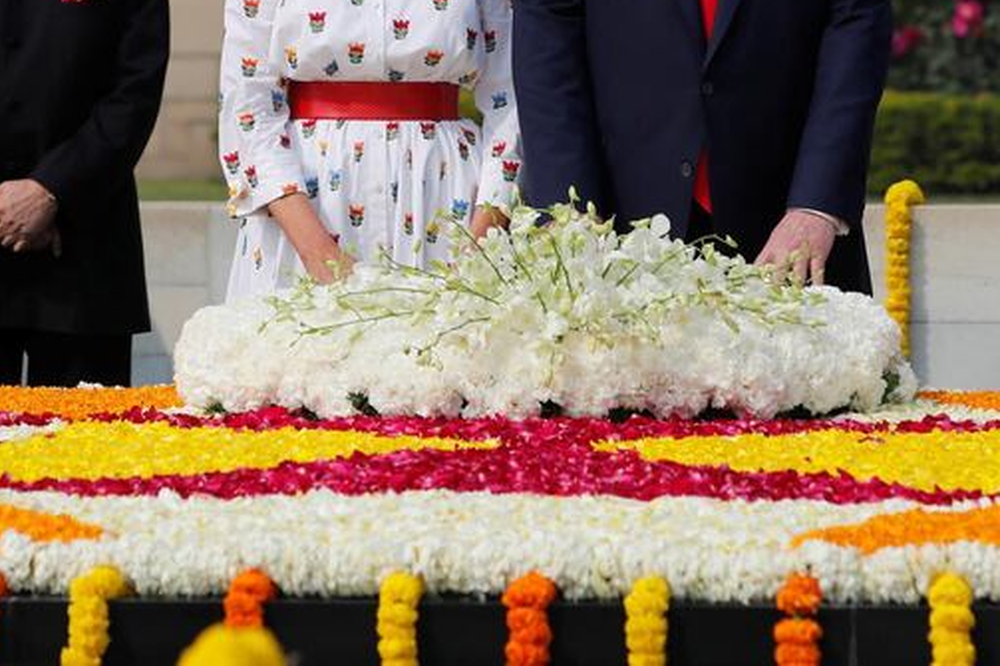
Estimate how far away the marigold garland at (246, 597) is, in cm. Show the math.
Endpoints: (251, 568), (250, 627)
Real size ≈ 6.7 cm
Apparent size = √((251 − 250)² + (627 − 568)²) = 59 px
Focal length ≈ 5790 px
Depth = focal length × real size ÷ apparent size = 5790 × 6.7 ÷ 59 = 657.5 cm
